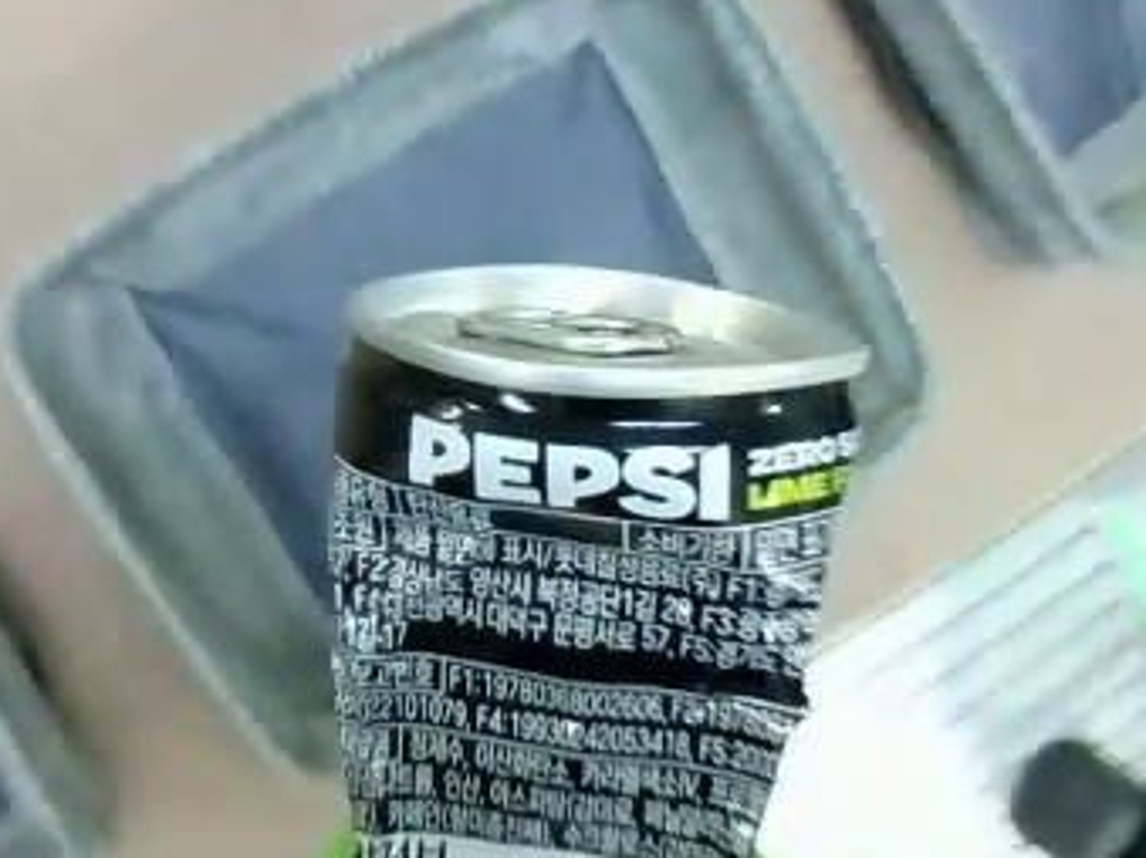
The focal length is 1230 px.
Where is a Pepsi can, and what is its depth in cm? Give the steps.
Pixel: (576, 657)
Opposite edges: (338, 737), (776, 771)
Size in the image = sqrt((776 - 338)^2 + (771 - 737)^2) = 439 px
Actual size: about 4.1 cm
Depth = focal length * actual size / size in the image = 1230 * 4.1 / 439 = 11.5 cm
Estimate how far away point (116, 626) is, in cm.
48.9
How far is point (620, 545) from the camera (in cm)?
10.2
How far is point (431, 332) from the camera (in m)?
0.107
